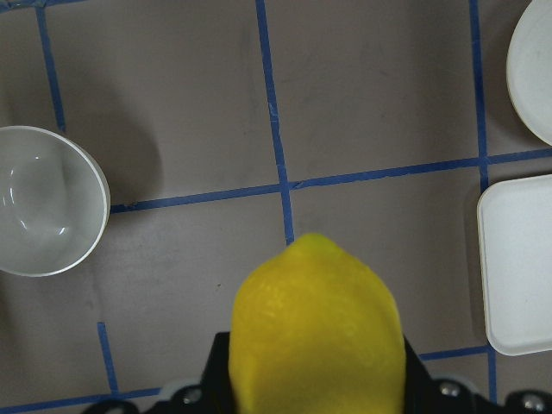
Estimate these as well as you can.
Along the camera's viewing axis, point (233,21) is 17.6 in out.
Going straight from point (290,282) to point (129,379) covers 18.3 in.
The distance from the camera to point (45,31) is 17.5 in.
